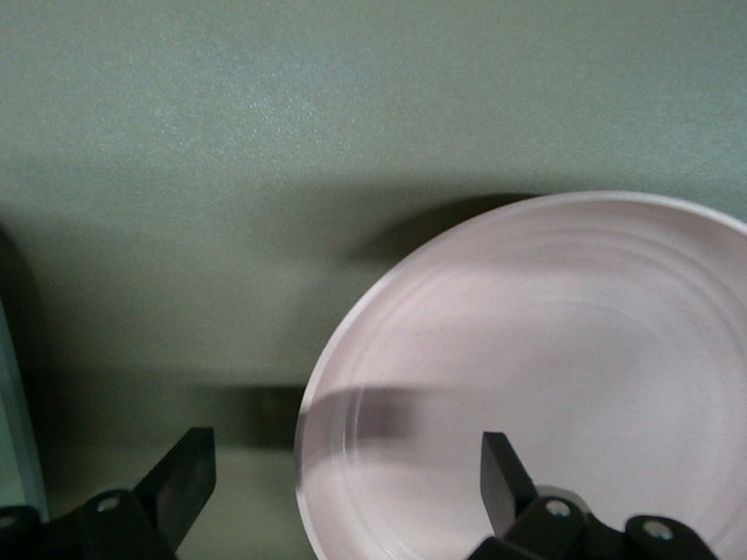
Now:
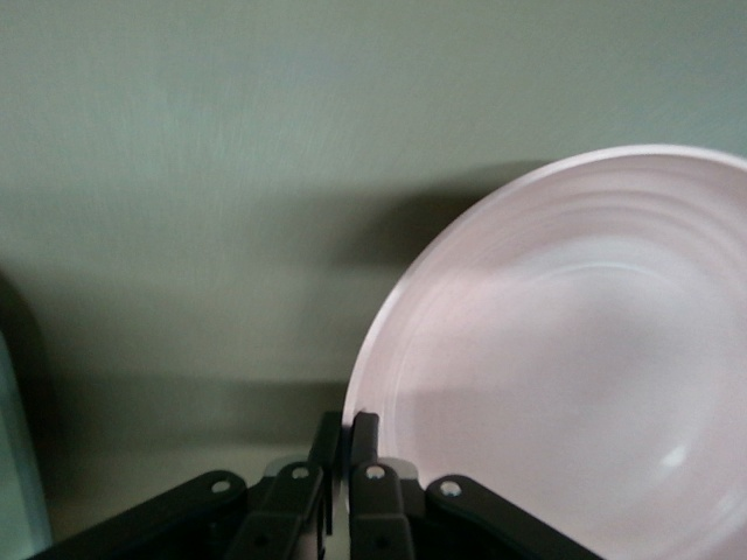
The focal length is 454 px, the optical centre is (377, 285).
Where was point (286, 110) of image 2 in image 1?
[311, 49]
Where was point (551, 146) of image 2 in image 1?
[598, 99]
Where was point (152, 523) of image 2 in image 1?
on the gripper
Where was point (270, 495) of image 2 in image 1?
on the gripper
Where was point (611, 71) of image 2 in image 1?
[670, 15]
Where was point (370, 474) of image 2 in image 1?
on the gripper
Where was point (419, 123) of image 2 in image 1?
[456, 68]
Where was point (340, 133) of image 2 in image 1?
[369, 77]
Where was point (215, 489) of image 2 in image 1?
on the gripper
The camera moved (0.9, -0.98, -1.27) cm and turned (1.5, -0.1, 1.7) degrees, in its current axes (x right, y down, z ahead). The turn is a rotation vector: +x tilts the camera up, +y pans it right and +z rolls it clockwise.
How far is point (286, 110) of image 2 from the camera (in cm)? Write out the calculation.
Same point in image 1: (311, 49)
Lens distortion: small
Without the rotation = (311, 49) rotated by (-1.5, 0.1, -1.7) degrees = (306, 66)
Shift in y = 66 - 110 = -44 px
Pixels from centre = 66 - 285 = -219 px
Depth = (focal length * move down - pixels from centre * move ahead) / shift = (454 * (-0.98) - (-219) * (-1.27)) / (-44) = (-444.92 - 278.13) / (-44) = -723.05 / (-44) = 16.4 cm
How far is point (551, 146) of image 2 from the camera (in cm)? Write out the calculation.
Same point in image 1: (598, 99)
Lens distortion: small
Without the rotation = (598, 99) rotated by (-1.5, 0.1, -1.7) degrees = (591, 106)
Shift in x = 591 - 551 = 40 px
Pixels from centre = 591 - 377 = 214 px
Depth = (focal length * move right - pixels from centre * move ahead) / shift = (454 * 0.9 - 214 * (-1.27)) / 40 = (408.6 - (-271.78)) / 40 = 680.38 / 40 = 17.0 cm
